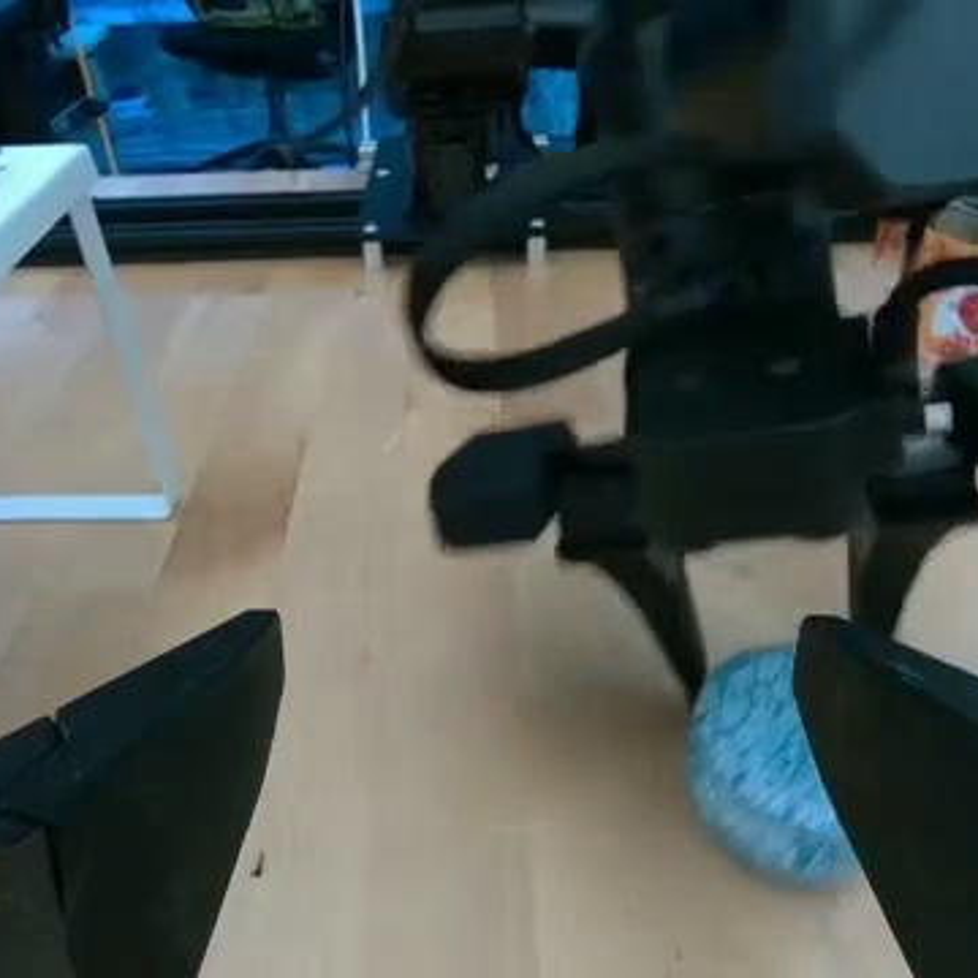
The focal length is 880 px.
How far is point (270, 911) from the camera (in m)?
0.246
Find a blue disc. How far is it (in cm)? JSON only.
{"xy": [756, 786], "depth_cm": 24.0}
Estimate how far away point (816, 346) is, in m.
0.208
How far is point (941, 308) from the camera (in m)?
0.423
